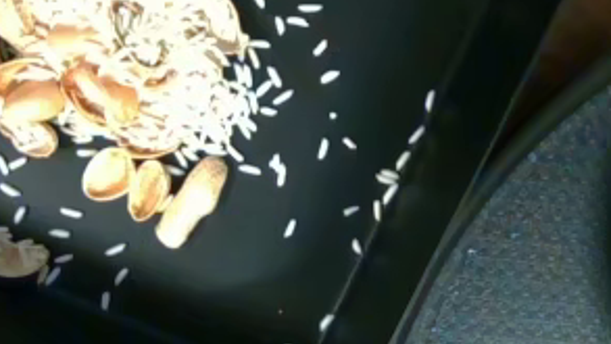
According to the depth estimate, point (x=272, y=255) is 8.8 in from the camera.
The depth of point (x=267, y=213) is 8.7 in.
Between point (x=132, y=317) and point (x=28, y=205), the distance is 1.9 in.
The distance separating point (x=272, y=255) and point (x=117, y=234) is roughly 2.0 in.
